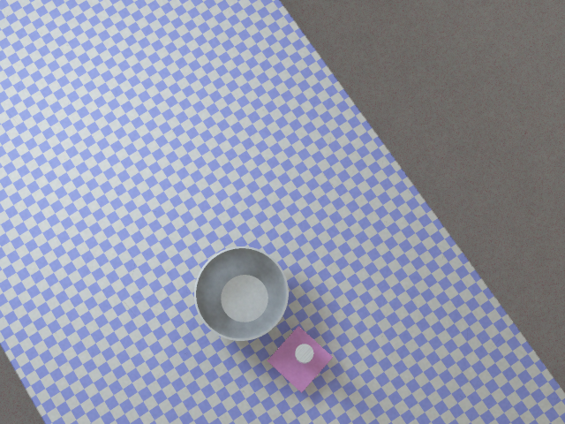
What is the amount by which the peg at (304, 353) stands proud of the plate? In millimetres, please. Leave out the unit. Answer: 59
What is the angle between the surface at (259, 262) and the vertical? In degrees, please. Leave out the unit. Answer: 24
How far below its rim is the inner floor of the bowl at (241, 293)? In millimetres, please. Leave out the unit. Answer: 69
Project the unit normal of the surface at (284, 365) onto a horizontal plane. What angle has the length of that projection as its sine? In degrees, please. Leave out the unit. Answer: 0
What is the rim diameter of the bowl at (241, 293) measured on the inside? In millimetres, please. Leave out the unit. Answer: 130
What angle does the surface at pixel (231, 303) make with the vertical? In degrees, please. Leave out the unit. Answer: 90
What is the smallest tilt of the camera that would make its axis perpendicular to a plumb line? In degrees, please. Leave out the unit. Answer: 77
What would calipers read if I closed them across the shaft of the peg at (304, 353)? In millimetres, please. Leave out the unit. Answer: 26
